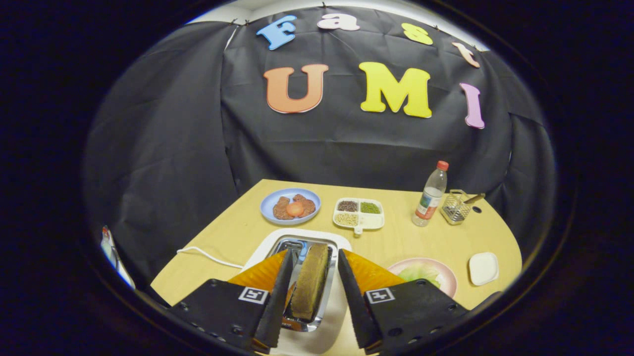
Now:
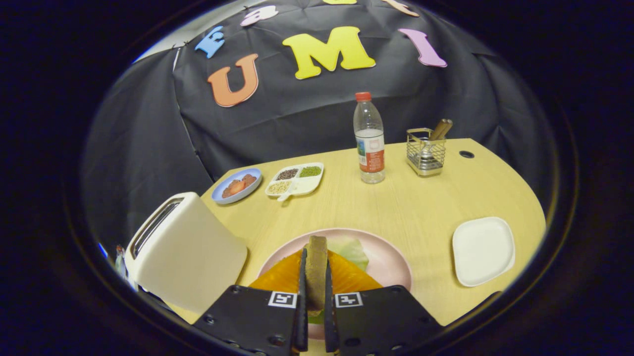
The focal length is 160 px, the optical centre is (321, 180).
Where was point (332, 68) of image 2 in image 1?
[395, 109]
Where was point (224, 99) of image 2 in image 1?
[277, 103]
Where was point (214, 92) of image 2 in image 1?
[268, 91]
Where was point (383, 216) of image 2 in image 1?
[432, 250]
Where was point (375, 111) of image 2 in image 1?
[444, 176]
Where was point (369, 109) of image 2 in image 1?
[443, 174]
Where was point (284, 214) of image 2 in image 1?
[358, 245]
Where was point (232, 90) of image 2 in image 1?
[289, 96]
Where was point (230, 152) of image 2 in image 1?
[264, 159]
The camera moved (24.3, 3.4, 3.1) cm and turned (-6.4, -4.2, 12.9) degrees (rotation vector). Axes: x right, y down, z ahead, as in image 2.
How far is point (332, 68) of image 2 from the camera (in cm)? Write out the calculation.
In image 1: (395, 109)
Lens distortion: too large to triangulate
Estimated depth ≈ 51.2 cm
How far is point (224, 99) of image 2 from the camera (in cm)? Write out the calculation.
In image 1: (277, 103)
Lens distortion: too large to triangulate
Estimated depth ≈ 60.0 cm
